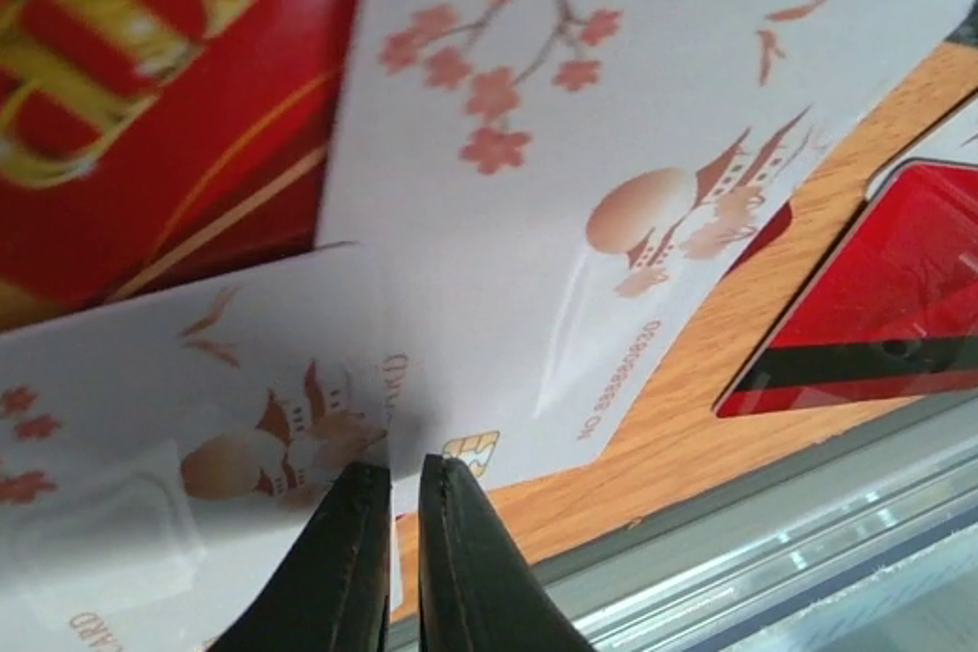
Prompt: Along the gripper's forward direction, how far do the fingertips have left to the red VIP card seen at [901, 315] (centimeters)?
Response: 3.9 cm

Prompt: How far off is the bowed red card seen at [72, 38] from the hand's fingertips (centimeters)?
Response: 7.0 cm

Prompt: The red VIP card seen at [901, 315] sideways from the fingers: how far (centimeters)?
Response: right by 8.7 cm

